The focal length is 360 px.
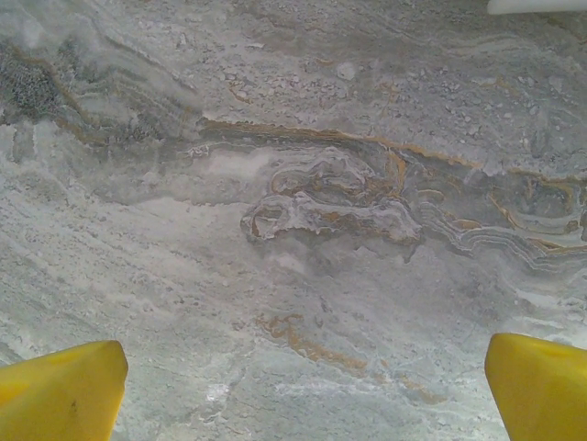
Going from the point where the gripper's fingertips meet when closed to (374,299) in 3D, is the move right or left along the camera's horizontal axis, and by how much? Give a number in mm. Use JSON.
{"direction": "right", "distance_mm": 44}

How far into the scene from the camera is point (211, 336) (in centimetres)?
21.2

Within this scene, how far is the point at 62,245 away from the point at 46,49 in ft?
0.36

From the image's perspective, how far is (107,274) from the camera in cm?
20.8

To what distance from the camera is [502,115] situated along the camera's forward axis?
212 mm

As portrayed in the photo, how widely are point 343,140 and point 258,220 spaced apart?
0.07 meters

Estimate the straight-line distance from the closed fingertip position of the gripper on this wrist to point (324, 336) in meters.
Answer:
0.13

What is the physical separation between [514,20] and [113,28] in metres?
0.23

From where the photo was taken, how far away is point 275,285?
0.21m

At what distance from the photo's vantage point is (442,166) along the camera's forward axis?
21.2 cm

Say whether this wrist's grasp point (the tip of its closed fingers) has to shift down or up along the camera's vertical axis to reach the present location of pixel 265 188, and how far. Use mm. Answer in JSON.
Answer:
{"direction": "up", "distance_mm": 54}

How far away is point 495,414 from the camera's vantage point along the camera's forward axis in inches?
8.71

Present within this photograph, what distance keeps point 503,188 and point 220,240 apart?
0.17 metres

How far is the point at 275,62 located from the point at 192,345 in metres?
0.17

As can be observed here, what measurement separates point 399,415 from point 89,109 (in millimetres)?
257

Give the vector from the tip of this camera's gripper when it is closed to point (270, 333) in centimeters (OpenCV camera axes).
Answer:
(-1.8, 3.1, 12.0)

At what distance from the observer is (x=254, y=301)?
0.695ft

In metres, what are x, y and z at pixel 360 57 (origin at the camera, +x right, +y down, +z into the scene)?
(0.036, -0.095, 0.207)

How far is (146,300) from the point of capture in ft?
0.69

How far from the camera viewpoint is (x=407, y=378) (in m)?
0.22

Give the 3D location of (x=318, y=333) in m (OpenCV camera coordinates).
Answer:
(0.012, 0.067, 0.214)

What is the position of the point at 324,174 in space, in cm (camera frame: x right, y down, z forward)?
(1.5, -2.7, 21.0)
